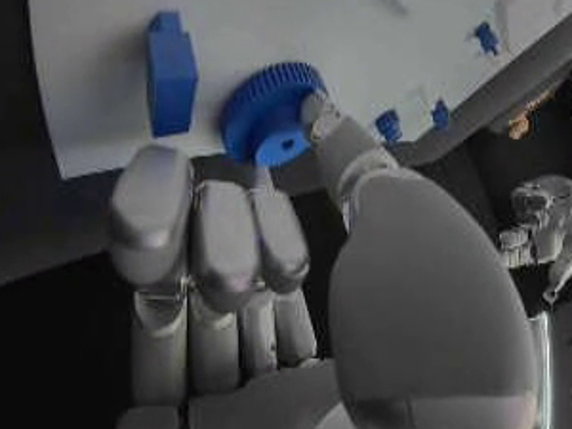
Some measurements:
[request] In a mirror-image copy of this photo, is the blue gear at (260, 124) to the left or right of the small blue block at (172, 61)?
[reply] left
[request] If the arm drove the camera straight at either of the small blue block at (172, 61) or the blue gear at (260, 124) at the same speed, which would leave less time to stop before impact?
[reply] the small blue block
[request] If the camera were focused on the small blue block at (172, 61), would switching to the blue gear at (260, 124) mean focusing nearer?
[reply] no
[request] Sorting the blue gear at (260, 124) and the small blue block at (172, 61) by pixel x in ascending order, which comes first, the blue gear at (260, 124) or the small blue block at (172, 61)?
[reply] the small blue block
